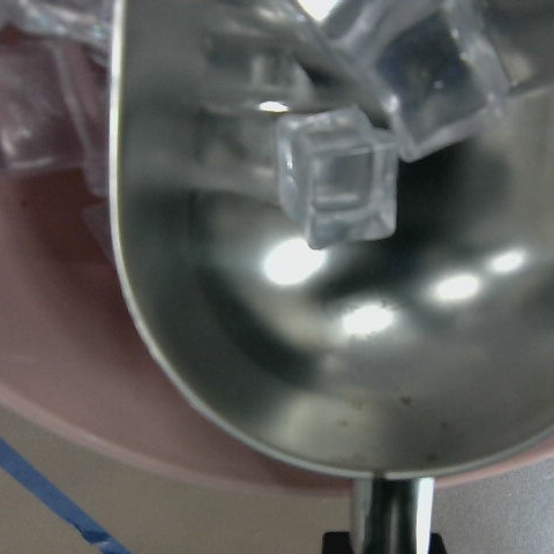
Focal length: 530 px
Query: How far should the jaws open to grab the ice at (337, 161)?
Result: Around 2.5 cm, I'd say.
